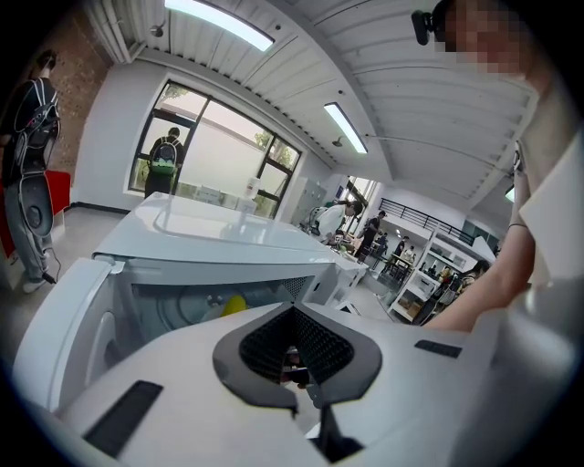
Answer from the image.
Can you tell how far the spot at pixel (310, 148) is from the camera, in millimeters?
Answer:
Approximately 3320 mm
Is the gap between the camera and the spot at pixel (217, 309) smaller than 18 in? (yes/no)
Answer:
Yes
